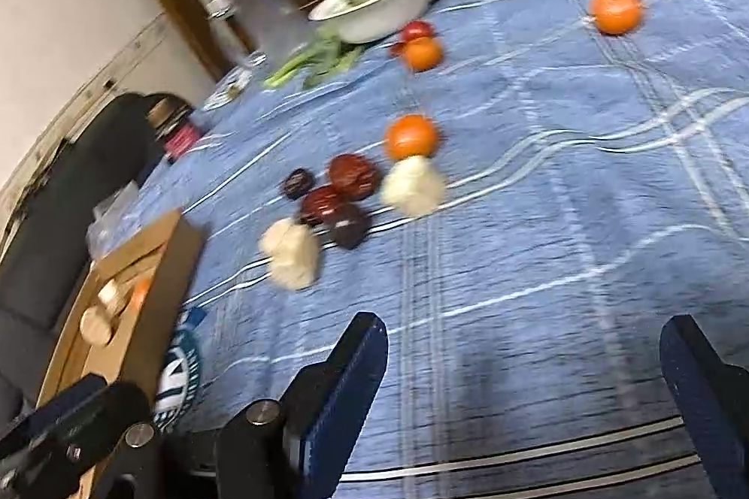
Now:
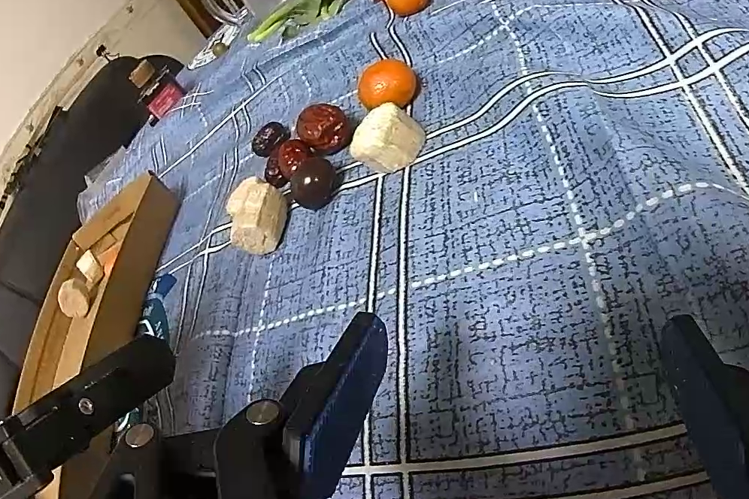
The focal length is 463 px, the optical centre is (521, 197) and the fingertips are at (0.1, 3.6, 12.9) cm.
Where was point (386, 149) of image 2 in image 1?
[415, 197]
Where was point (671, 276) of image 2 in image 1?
[664, 301]
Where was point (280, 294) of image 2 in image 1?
[318, 325]
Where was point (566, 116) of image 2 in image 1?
[575, 170]
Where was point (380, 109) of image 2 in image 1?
[407, 161]
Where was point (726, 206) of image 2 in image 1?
[709, 242]
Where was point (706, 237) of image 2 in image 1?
[692, 267]
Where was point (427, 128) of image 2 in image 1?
[450, 177]
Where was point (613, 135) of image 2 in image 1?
[615, 186]
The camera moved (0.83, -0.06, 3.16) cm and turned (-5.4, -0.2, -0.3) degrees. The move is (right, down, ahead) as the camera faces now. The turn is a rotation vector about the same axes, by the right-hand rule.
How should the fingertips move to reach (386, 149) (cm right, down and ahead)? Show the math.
Same point in image 1: (415, 197)
Lens distortion: too large to triangulate
Depth by eye ≈ 20.7 cm
Right of the camera ≈ -6.2 cm
Down from the camera ≈ -2.2 cm
Offset = (right, down, depth) - fingertips = (-6.2, -2.2, 20.7) - (0.1, 3.6, 12.9) = (-6.3, -5.8, 7.8) cm
Between the fingers? no
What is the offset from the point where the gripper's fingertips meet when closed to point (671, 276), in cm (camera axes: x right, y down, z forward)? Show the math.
Same point in image 1: (664, 301)
Lens distortion: too large to triangulate
Depth by eye ≈ 13.3 cm
Right of the camera ≈ 4.5 cm
Down from the camera ≈ 2.4 cm
Offset = (right, down, depth) - fingertips = (4.5, 2.4, 13.3) - (0.1, 3.6, 12.9) = (4.4, -1.2, 0.4) cm
Between the fingers? maybe
